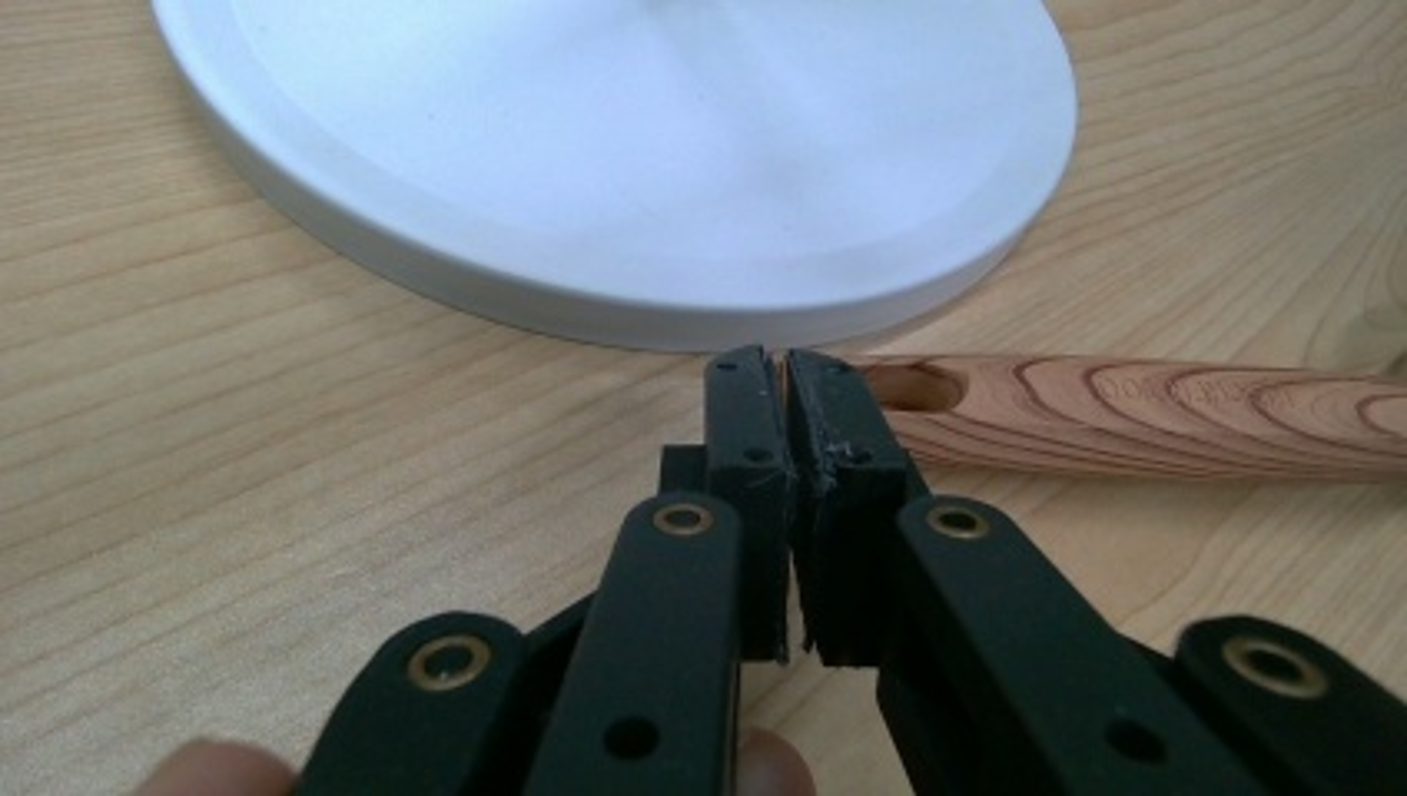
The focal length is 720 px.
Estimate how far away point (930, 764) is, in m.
0.065
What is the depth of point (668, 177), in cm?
13.4
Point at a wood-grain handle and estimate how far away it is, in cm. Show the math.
Location: (1086, 416)
Edge pixels: (1126, 476), (1129, 363)
Size in the image = sqrt((1129 - 1126)^2 + (476 - 363)^2) = 113 px
Real size ≈ 2.0 cm
Depth = focal length * real size / size in the image = 720 * 2.0 / 113 = 12.7 cm
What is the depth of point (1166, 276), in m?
0.162
